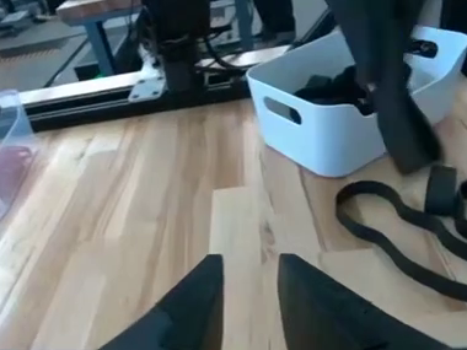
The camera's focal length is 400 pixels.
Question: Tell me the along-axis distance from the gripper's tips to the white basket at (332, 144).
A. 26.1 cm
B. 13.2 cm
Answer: A

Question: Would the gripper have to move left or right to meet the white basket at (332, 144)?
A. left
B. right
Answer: B

